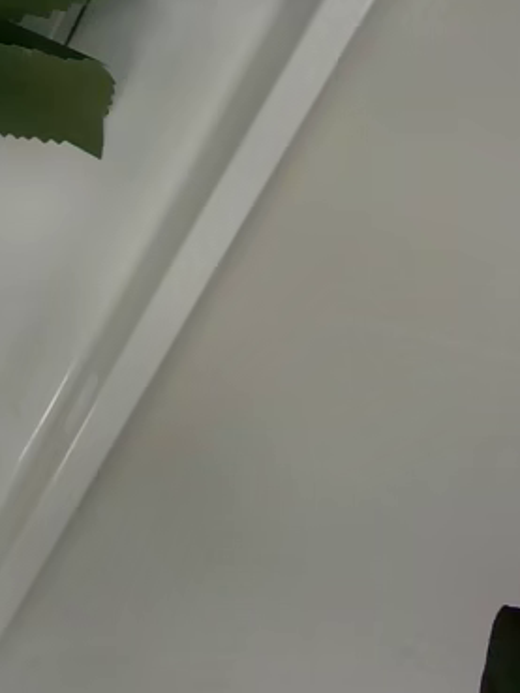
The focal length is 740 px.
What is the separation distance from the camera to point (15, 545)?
0.290 meters

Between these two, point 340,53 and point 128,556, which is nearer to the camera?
point 340,53

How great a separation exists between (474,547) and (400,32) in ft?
0.700

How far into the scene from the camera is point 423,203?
0.262 meters

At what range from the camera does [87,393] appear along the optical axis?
265 mm

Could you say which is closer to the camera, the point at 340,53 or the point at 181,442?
the point at 340,53

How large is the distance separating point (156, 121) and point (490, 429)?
0.588 ft

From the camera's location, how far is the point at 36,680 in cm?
32.6

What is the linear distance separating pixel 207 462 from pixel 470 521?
115 millimetres

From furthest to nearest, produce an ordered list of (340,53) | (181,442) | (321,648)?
(321,648)
(181,442)
(340,53)

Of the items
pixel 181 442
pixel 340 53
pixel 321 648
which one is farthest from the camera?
pixel 321 648

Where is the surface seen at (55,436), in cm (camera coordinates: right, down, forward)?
(-7.5, 3.3, 27.0)

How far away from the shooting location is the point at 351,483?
307mm

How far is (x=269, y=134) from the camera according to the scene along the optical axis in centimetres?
23.9

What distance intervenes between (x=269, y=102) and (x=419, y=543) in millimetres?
195

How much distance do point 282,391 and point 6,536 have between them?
0.121 meters

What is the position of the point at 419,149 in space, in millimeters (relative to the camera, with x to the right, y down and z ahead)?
(54, -68, 253)

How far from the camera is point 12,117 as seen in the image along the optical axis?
21.5 cm

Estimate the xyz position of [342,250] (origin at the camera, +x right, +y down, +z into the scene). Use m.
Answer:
(0.029, -0.034, 0.264)

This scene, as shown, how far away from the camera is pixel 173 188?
239 mm

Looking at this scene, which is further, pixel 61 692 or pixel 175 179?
pixel 61 692

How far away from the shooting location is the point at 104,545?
30.1 centimetres

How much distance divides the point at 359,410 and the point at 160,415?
0.076 metres
